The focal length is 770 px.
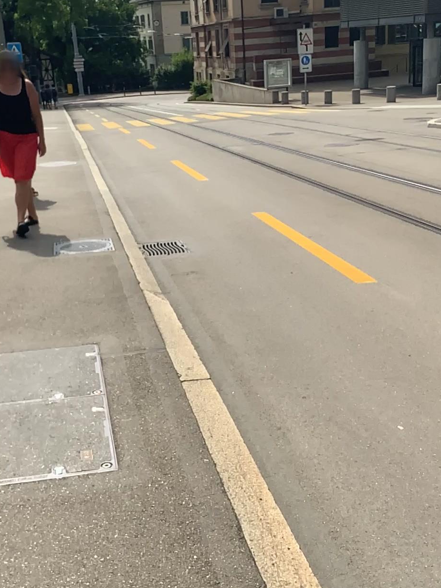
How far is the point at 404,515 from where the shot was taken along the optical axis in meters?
2.65

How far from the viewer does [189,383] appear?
3609 millimetres

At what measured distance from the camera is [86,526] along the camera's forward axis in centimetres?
252

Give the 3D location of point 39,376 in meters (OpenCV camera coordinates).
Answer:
(-0.88, 0.40, 3.75)

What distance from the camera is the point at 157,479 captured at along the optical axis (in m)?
2.80

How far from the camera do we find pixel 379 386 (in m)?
3.71

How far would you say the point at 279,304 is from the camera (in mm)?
4931

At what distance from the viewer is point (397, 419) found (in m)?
3.36

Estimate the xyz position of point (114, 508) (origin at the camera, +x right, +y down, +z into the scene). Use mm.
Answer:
(-354, 718, 2617)

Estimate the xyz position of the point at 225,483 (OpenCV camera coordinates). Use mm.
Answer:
(18, 665, 2746)

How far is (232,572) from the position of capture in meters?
2.29

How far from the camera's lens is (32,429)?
320cm
